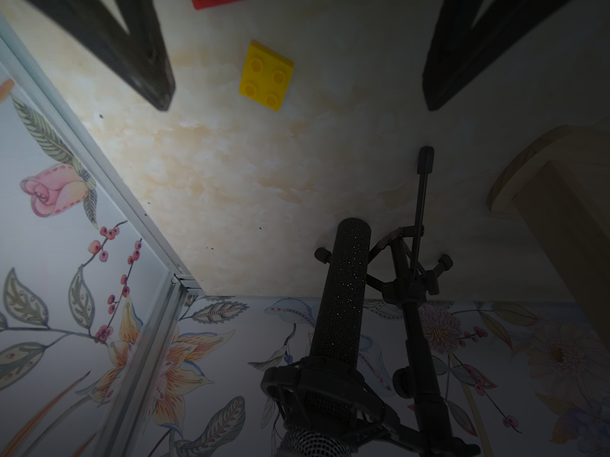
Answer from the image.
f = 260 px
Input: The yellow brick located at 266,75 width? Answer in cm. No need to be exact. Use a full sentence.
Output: The yellow brick located at 266,75 has a width of 3 cm.
